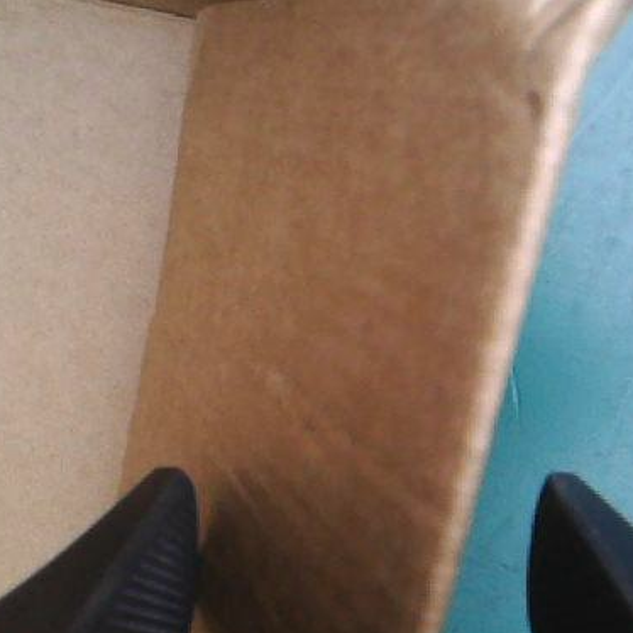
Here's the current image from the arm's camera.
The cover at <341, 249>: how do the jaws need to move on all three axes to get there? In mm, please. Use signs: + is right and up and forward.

-3, +43, +1

